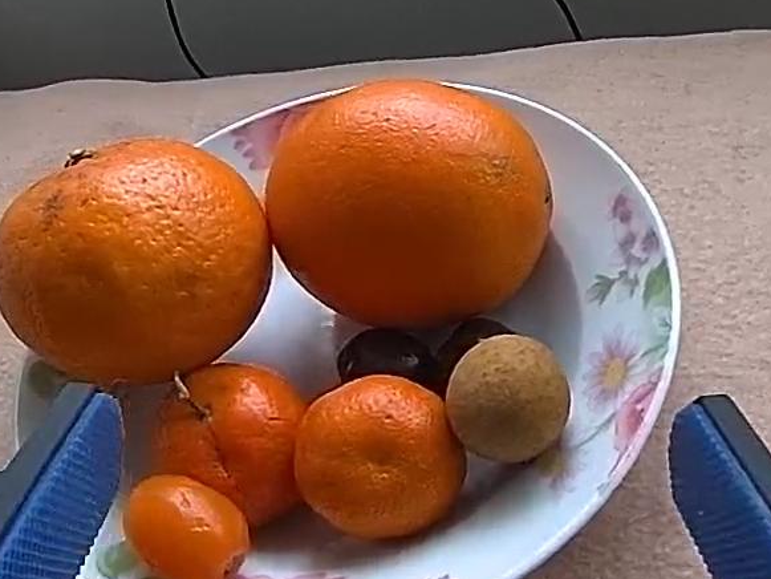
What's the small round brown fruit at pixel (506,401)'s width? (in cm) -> 2.5 centimeters.
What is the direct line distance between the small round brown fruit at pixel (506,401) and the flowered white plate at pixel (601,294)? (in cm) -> 5.0 centimeters.
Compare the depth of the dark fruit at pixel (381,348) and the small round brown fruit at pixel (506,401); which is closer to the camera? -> The small round brown fruit.
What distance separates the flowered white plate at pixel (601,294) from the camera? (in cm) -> 19.5 centimeters.
